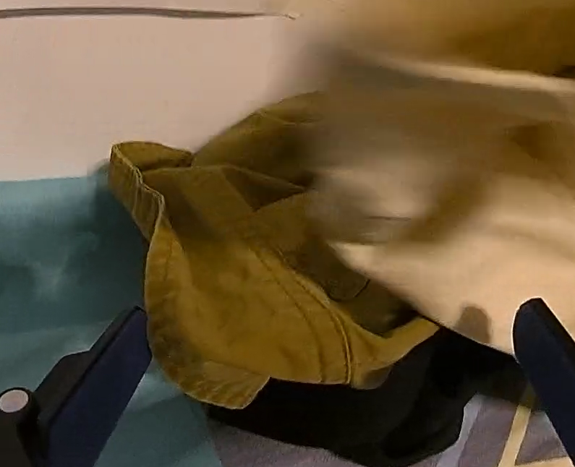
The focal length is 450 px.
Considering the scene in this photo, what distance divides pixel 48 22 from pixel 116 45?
0.043 m

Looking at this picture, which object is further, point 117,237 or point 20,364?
point 117,237

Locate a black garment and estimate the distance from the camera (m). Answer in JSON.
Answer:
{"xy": [351, 421], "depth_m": 0.161}

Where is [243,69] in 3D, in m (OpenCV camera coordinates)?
(-0.028, -0.100, 0.262)

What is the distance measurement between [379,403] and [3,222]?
228mm

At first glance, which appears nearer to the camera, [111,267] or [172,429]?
[172,429]

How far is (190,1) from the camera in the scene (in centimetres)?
22.2

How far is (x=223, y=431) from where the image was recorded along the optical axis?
19.3 cm

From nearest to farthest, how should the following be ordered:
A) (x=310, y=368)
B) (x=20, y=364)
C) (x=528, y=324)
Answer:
(x=528, y=324)
(x=310, y=368)
(x=20, y=364)

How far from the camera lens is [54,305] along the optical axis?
0.722 ft

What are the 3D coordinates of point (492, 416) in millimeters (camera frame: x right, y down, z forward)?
(112, 107, 220)

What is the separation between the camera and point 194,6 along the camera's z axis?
225 millimetres

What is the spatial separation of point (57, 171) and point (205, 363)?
7.27 inches

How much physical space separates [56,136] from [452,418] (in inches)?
10.32

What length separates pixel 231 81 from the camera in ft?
0.864

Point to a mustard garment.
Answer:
(243,262)

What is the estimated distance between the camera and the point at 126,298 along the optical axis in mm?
236

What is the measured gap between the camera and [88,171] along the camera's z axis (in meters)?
0.259

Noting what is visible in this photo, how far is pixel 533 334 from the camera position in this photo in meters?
0.094
